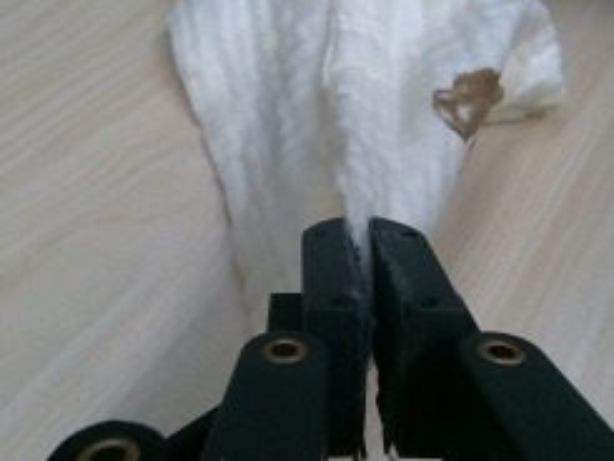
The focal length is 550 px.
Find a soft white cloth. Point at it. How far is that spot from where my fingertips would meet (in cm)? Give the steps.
Where the fingertips would meet: at (357, 266), depth ≈ 11.4 cm
Soft white cloth: at (344, 36), depth ≈ 17.8 cm
Forward = object depth - fingertip depth = 17.8 - 11.4 = 6.4 cm
Right of the fingertips ≈ 0.1 cm
Down from the fingertips ≈ -7.1 cm
Distance = √(forward² + right² + down²) = √(6.4² + 0.1² + (-7.1)²) = 9.6 cm
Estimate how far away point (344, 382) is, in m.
0.076
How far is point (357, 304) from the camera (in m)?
0.079
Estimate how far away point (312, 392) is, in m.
0.063
